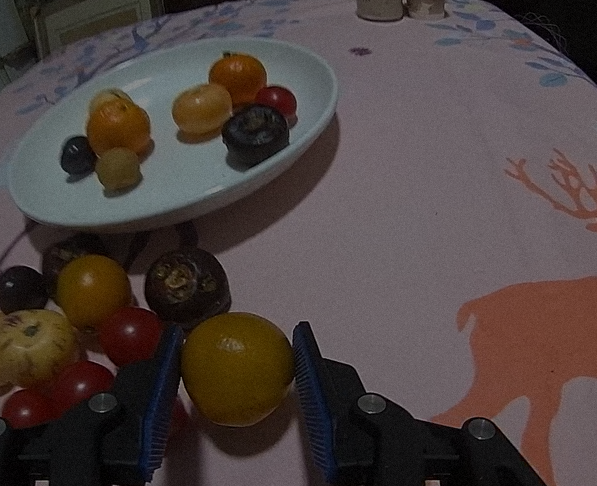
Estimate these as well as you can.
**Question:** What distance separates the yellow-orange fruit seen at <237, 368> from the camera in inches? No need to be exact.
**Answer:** 4

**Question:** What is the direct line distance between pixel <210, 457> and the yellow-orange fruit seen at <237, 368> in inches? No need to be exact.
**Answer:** 2

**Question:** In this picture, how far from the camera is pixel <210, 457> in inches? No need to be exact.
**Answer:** 5

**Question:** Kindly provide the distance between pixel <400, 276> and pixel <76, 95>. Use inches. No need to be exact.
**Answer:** 13

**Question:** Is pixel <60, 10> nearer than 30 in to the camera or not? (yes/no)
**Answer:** No.

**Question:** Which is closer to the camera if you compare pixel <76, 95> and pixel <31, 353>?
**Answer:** pixel <31, 353>

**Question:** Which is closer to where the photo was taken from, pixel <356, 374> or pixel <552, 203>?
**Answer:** pixel <356, 374>

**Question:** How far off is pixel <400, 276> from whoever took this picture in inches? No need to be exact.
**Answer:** 7

